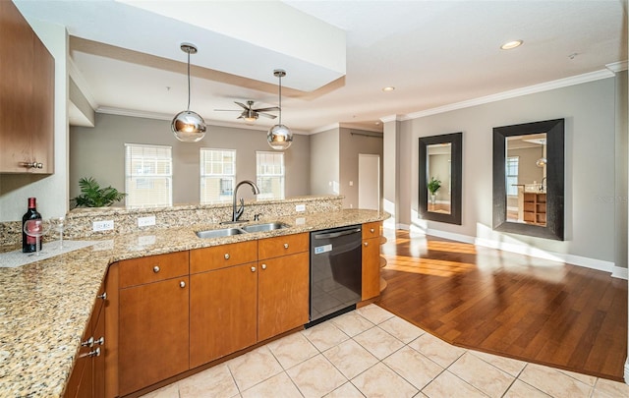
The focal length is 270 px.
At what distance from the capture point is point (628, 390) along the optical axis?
1.69 meters

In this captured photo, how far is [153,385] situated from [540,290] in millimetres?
3895

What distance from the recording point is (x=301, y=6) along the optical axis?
2.15 meters

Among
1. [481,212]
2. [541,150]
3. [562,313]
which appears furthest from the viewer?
[481,212]

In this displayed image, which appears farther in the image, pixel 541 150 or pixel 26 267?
pixel 541 150

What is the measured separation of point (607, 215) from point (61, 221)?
19.4ft

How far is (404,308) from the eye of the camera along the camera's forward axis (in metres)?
2.77

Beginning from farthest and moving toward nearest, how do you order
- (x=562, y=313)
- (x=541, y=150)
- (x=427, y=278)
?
(x=541, y=150) > (x=427, y=278) > (x=562, y=313)

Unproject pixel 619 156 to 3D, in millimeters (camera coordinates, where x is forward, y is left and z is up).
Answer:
(3459, -3899, 540)

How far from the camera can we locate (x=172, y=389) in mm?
1744

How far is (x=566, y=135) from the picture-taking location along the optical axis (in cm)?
395

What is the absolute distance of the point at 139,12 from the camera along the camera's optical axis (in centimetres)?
161

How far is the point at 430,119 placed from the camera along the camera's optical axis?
19.0 feet

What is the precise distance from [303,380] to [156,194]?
5582 mm

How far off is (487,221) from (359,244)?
140 inches

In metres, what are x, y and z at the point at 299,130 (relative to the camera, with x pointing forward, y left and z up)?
(7.97, 0.45, 2.03)

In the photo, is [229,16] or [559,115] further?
[559,115]

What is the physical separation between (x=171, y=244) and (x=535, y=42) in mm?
3937

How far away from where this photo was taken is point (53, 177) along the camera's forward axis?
1.90 metres

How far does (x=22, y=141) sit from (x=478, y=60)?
416cm

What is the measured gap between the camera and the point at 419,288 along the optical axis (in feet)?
10.6

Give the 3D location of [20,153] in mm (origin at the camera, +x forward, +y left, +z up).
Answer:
(1354, 1473, 226)

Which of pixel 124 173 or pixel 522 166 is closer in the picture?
pixel 522 166
